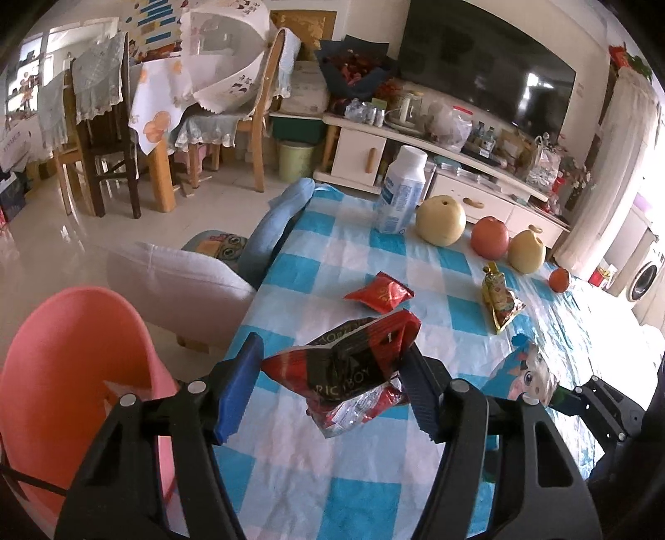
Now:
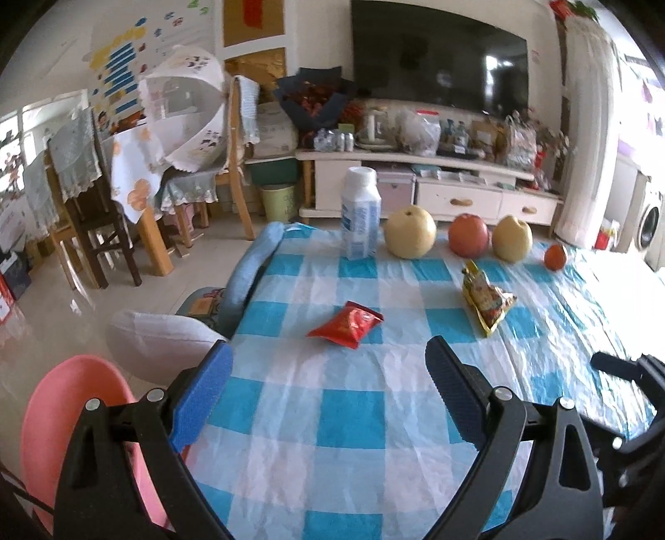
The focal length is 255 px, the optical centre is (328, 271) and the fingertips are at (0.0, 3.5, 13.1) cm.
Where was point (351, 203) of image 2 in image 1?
[399, 179]
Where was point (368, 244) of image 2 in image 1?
[401, 221]
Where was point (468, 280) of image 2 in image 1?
[489, 279]
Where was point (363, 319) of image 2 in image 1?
[398, 292]
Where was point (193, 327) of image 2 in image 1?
[217, 268]
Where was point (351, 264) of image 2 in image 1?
[382, 237]
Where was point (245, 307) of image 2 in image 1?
[273, 257]
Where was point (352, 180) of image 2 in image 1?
[406, 159]
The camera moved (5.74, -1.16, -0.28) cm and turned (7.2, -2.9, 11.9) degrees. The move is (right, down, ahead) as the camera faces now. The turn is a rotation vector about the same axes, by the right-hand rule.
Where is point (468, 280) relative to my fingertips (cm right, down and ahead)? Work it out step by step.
Match in image 1: (489, 279)
Lens distortion: too large to triangulate
Estimated depth ≈ 28.6 cm
Right of the camera ≈ 17.5 cm
Down from the camera ≈ 1.2 cm
From the fingertips = (right, down, depth) − fingertips = (17.5, 1.2, 28.6) − (0.0, 3.5, 13.1) = (17.5, -2.3, 15.5) cm
Is that point where the fingertips would close? no
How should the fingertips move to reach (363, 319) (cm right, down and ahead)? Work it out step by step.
Match in image 1: (398, 292)
Lens distortion: small
Corrected for the turn = (398, 292) rotated by (-7.2, 2.9, -11.9) degrees = (419, 308)
Shift in x = 419 − 363 = 56 px
Pixels from centre = 419 − 328 = 91 px
Depth = (focal length × move right − pixels from centre × move ahead) ÷ shift = (255 × 5.74 − 91 × (-0.28)) ÷ 56 = (1463.7 − (-25.48)) ÷ 56 = 1489.18 ÷ 56 = 26.6 cm
Right of the camera = (x − centre x) × depth ÷ focal length = (363 − 328) × 26.6 ÷ 255 = 3.7 cm
Down from the camera = (y − centre y) × depth ÷ focal length = (319 − 271) × 26.6 ÷ 255 = 5.0 cm
From the fingertips = (right, down, depth) − fingertips = (3.7, 5.0, 26.6) − (0.0, 3.5, 13.1) = (3.7, 1.5, 13.5) cm
Is that point where the fingertips would close? no
